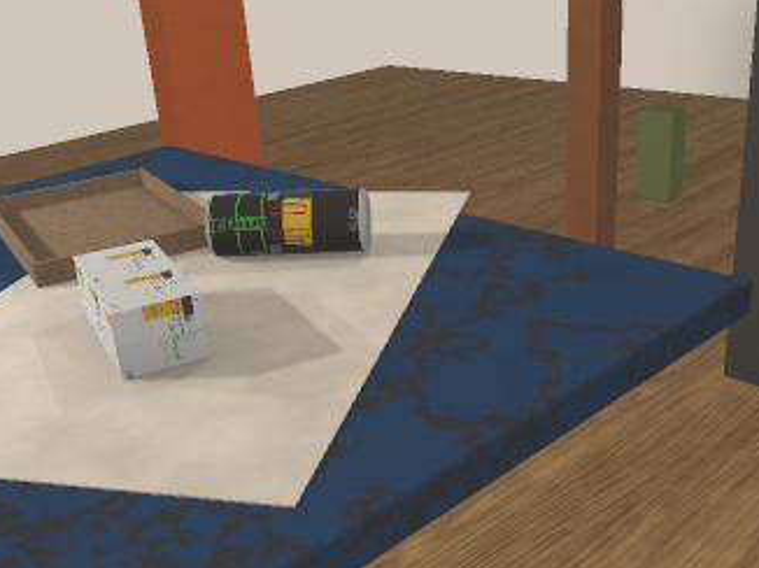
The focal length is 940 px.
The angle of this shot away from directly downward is 68°.
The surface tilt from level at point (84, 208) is 1°.
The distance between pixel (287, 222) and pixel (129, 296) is 19 centimetres.
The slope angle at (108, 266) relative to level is 0°.
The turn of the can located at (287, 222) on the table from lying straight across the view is 5°.
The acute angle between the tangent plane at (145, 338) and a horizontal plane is 90°.
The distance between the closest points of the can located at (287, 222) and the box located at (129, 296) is 7 centimetres.
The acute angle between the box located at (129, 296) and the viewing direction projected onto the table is 25°.
